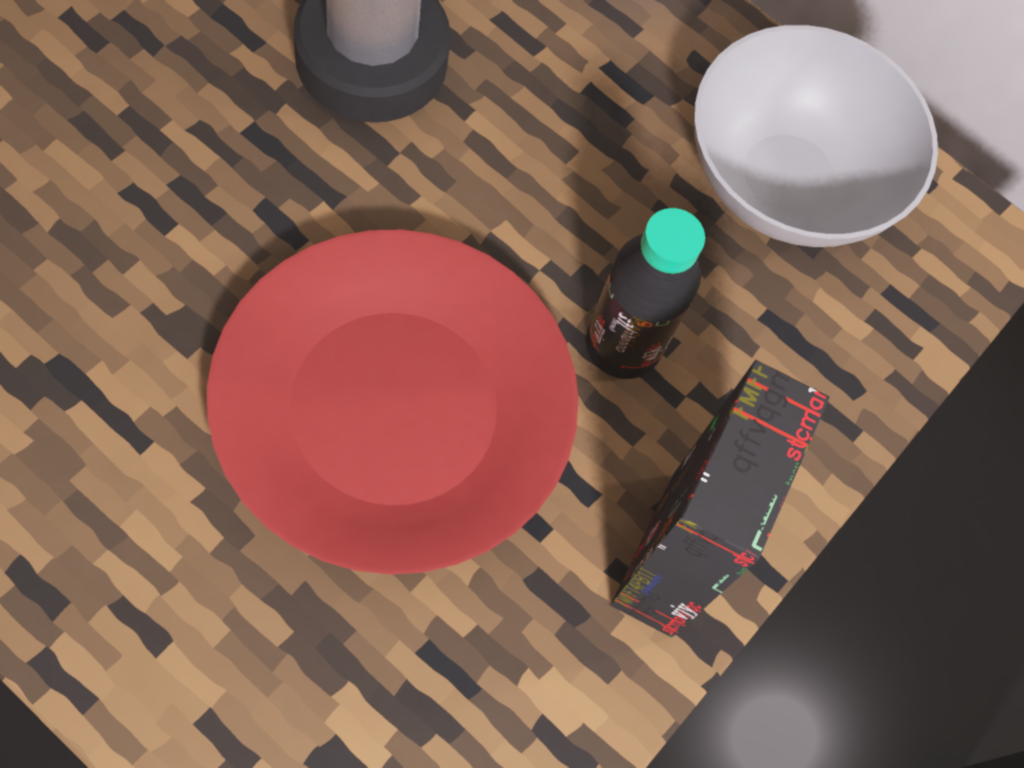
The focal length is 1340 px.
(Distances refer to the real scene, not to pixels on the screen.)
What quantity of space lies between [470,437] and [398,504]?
2.22 inches

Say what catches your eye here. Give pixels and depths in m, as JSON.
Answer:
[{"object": "bottle", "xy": [646, 295], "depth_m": 0.694}, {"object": "box", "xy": [721, 500], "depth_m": 0.583}]

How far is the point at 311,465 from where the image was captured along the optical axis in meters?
0.740

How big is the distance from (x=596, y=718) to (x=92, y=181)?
0.425 meters

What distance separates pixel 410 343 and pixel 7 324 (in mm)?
226

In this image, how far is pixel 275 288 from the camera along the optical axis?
75.9 centimetres

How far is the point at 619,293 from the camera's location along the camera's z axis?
707mm

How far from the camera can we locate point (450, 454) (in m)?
0.751

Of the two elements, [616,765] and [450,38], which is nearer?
[616,765]

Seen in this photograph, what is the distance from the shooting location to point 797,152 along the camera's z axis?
33.63 inches

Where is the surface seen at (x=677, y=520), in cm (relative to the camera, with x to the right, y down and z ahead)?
(7.2, 6.0, 58.8)

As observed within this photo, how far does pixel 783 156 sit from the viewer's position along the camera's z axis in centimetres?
85.2

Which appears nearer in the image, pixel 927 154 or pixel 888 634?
pixel 927 154

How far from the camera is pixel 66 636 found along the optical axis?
694mm

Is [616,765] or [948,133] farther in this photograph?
[948,133]

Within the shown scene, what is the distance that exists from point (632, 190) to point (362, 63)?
182 mm

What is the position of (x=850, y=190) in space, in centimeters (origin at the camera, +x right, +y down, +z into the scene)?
(21.3, -12.2, 84.6)

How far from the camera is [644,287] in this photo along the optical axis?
69.1cm
